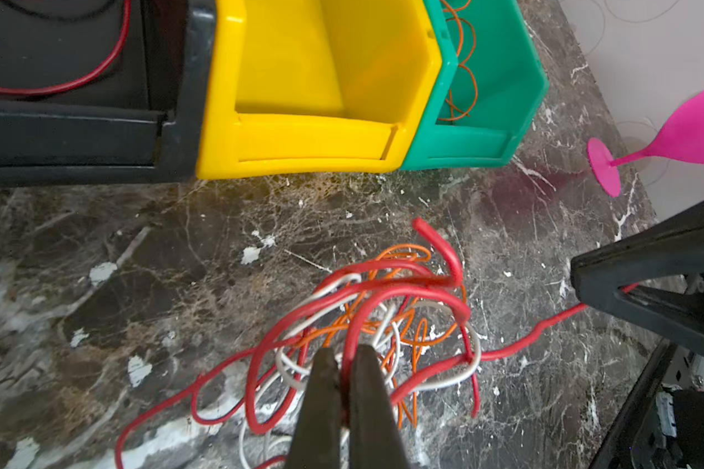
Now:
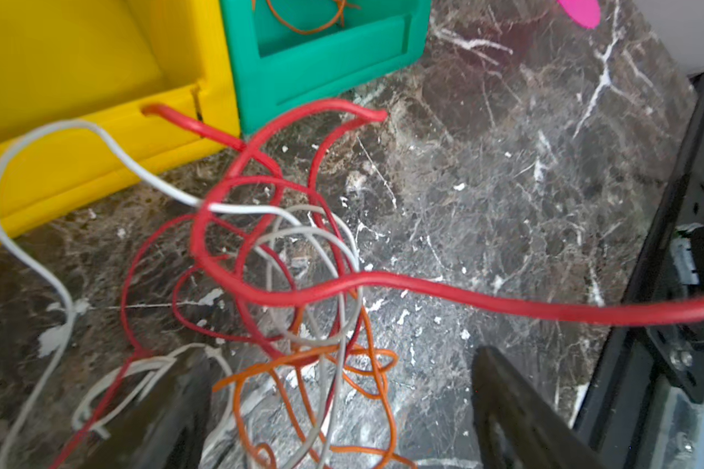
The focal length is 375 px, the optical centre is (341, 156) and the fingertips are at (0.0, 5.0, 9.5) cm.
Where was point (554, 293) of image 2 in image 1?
[563, 392]
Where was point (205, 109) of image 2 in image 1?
[393, 143]
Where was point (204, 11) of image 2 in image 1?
[424, 87]
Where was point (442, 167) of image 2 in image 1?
[498, 253]
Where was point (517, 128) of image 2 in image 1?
[552, 248]
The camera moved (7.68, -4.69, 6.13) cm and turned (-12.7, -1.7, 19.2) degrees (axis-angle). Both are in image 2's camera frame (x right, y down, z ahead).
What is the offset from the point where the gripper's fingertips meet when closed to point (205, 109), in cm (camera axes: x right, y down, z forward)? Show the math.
Match in image 1: (393, 143)
Lens distortion: small
Without the rotation = (393, 143) rotated by (12.7, 1.7, -19.2) degrees = (385, 40)
Parallax in x = 385 - 205 = 180 px
Pixels from centre = 385 - 341 = 44 px
Depth = (focal length * move right - pixels from centre * move ahead) / parallax = (375 * 7.68 - 44 * 6.13) / 180 = (2880 - 269.72) / 180 = 2610.28 / 180 = 14.5 cm
Right of the camera = (x - centre x) * depth / focal length = (205 - 341) * 14.5 / 375 = -5.3 cm
Down from the camera = (y - centre y) * depth / focal length = (109 - 156) * 14.5 / 375 = -1.8 cm
Offset = (right, down, depth) - fingertips = (-5.3, -1.8, 14.5) - (0.0, 5.0, 9.5) = (-5.3, -6.8, 5.0) cm
If I closed now, would that point be between the fingertips? no
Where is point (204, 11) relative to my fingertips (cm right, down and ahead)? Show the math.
Match in image 1: (424, 87)
Lens distortion: small
Without the rotation = (424, 87) rotated by (12.7, 1.7, -19.2) degrees = (398, -32)
Parallax in x = 398 - 204 = 194 px
Pixels from centre = 398 - 341 = 57 px
Depth = (focal length * move right - pixels from centre * move ahead) / parallax = (375 * 7.68 - 57 * 6.13) / 194 = (2880 - 349.41) / 194 = 2530.59 / 194 = 13.0 cm
Right of the camera: about -4.7 cm
Down from the camera: about -4.7 cm
Offset = (right, down, depth) - fingertips = (-4.7, -4.7, 13.0) - (0.0, 5.0, 9.5) = (-4.7, -9.7, 3.5) cm
If I closed now, would that point be between the fingertips? no
